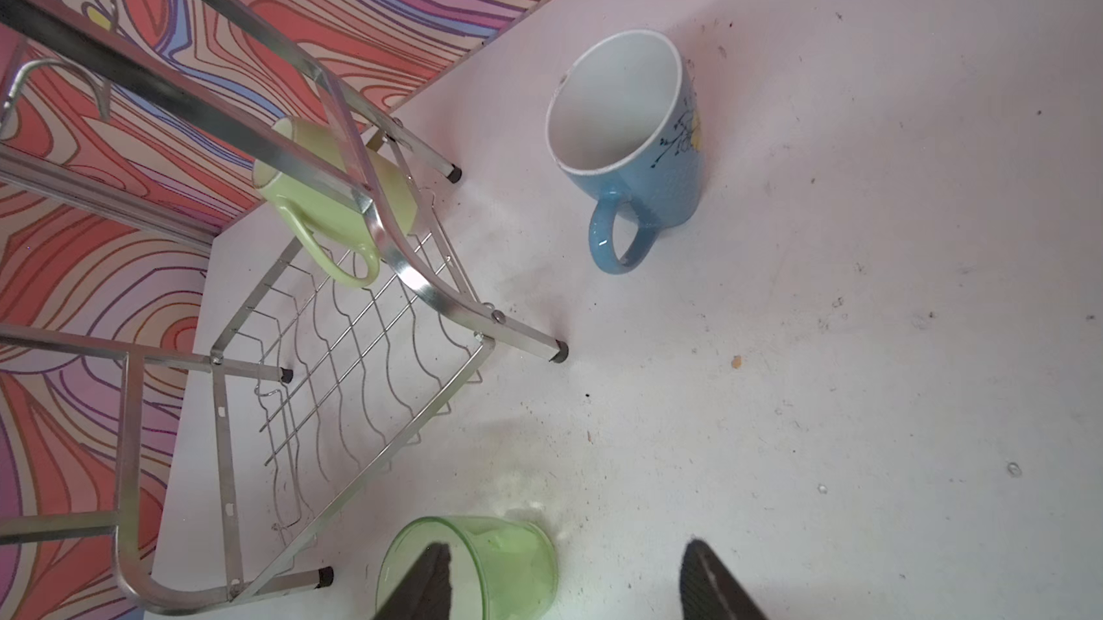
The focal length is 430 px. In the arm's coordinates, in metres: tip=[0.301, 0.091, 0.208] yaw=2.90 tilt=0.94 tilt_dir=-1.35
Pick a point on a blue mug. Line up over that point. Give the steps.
Blue mug: pixel (623, 114)
Spot straight below the gripper: (726, 511)
Offset right in the picture ≈ -0.023 m
Offset up in the picture ≈ 0.228 m
Picture right, in the arm's axes = (cos(yaw), sin(yaw)) = (cos(2.90), sin(2.90)) = (-0.971, 0.239)
Picture up, in the arm's axes = (-sin(yaw), cos(yaw)) = (-0.239, -0.971)
Move = offset right × picture right + offset up × picture up = -0.023 × (-0.971, 0.239) + 0.228 × (-0.239, -0.971) = (-0.032, -0.227) m
Goal = tip + move = (0.301, 0.091) + (-0.032, -0.227) = (0.269, -0.136) m
Distance to move = √((-0.032)² + (-0.227)²) = 0.229 m
Lined up before the move (within 0.02 m)? 0.229 ≥ 0.02, so no
